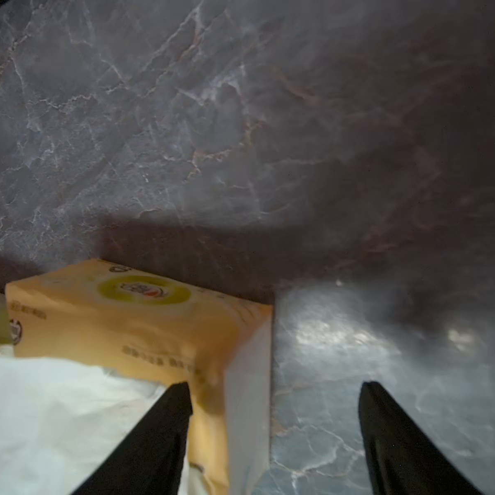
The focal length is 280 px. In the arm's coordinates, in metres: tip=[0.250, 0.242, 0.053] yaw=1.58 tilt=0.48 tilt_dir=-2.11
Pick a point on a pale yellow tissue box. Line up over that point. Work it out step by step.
Pale yellow tissue box: pixel (100, 313)
Spot straight below the gripper: (308, 337)
Error right in the image ≈ -0.074 m
Error up in the image ≈ 0.019 m
Image right, in the arm's axes = (cos(yaw), sin(yaw)) = (cos(1.58), sin(1.58)) = (-0.009, 1.000)
Image up, in the arm's axes = (-sin(yaw), cos(yaw)) = (-1.000, -0.009)
Move = error right × image right + error up × image up = -0.074 × (-0.009, 1.000) + 0.019 × (-1.000, -0.009) = (-0.018, -0.074) m
Target = tip + move = (0.250, 0.242) + (-0.018, -0.074) = (0.232, 0.168) m
Length of the move = √((-0.018)² + (-0.074)²) = 0.076 m
Lined up before moving (within 0.02 m)? 0.076 ≥ 0.02, so no
